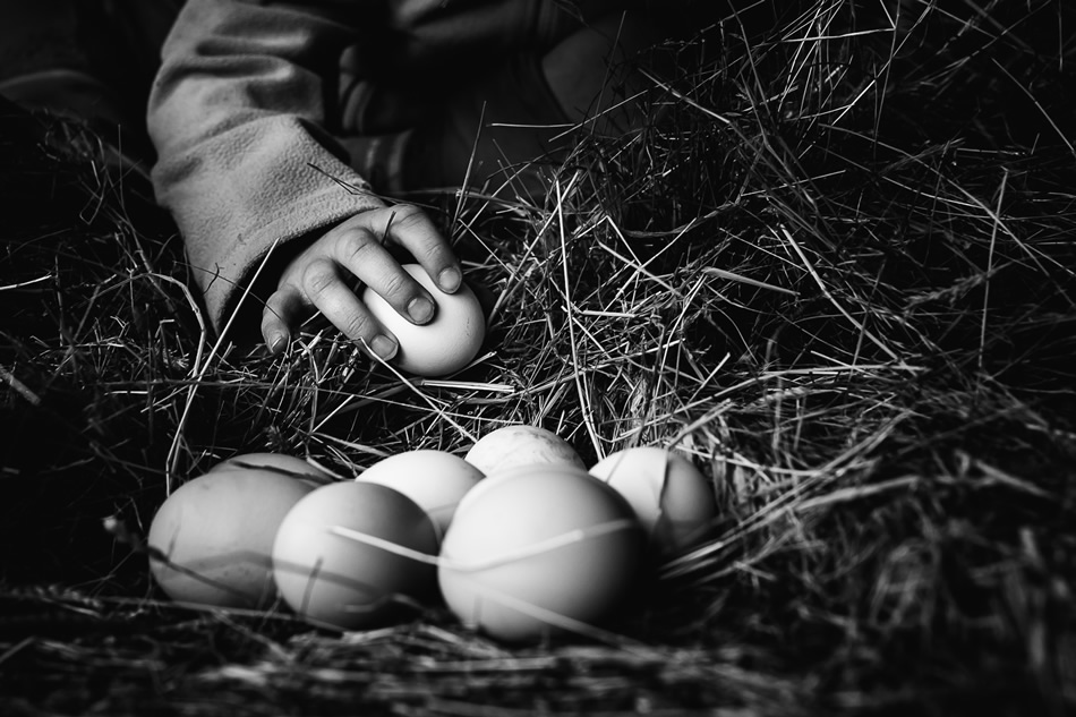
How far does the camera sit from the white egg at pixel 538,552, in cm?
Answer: approximately 24.4 cm
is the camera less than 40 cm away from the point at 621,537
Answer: yep
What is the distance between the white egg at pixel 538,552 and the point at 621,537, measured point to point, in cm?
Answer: approximately 1.9 cm
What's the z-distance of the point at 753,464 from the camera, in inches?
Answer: approximately 11.1 in
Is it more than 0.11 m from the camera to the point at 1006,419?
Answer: yep
